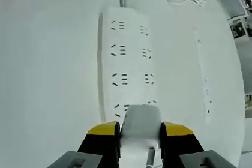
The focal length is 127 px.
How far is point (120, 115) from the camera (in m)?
0.171
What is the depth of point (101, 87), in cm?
19.5
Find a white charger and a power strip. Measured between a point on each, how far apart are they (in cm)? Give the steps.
White charger: pixel (141, 124), depth ≈ 9.8 cm
Power strip: pixel (125, 72), depth ≈ 18.8 cm
Gap across the image ≈ 4.7 cm
Depth gap = 18.8 − 9.8 = 9.0 cm
Total distance = √(gap across the image² + depth gap²) = √(4.7² + 9.0²) = 10.2 cm
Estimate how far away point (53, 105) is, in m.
0.149
